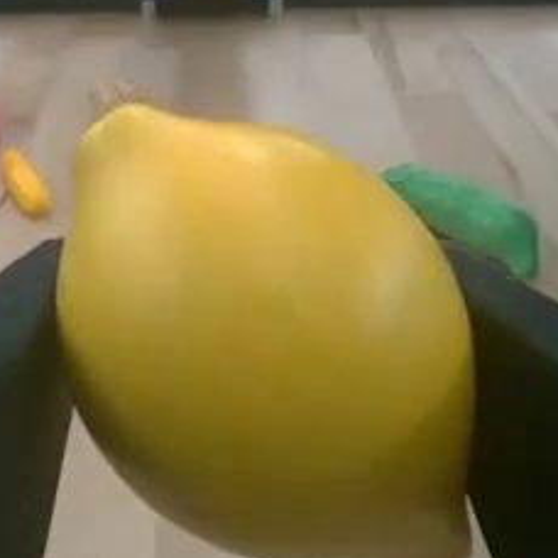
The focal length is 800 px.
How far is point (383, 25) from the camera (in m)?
0.655
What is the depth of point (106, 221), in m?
0.087
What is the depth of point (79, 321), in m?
0.084
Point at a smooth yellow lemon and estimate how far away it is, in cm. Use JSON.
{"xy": [267, 338], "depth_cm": 7.6}
